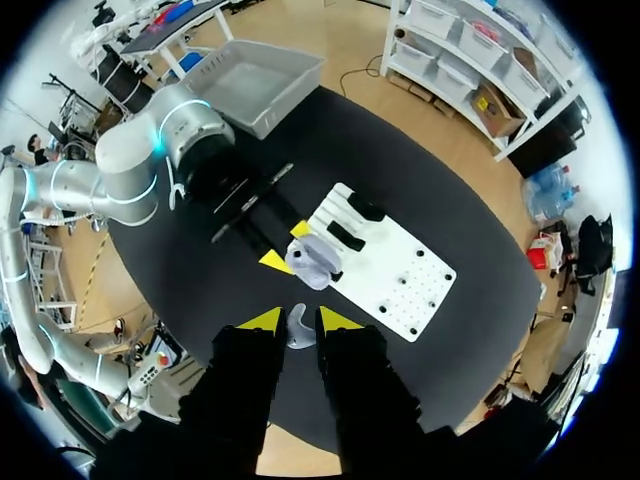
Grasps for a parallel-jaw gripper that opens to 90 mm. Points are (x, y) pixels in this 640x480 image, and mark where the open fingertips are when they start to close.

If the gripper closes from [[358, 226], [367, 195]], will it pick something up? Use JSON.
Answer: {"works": true}

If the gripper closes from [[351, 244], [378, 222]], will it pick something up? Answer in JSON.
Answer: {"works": false, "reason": "finger_hits_object"}

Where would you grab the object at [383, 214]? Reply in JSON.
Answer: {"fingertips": [[356, 221], [370, 200]]}

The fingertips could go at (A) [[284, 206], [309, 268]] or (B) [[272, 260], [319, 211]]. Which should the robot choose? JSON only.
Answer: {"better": "B", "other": "too_narrow"}

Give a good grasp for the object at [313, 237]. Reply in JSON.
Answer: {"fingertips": [[274, 276], [323, 214]]}

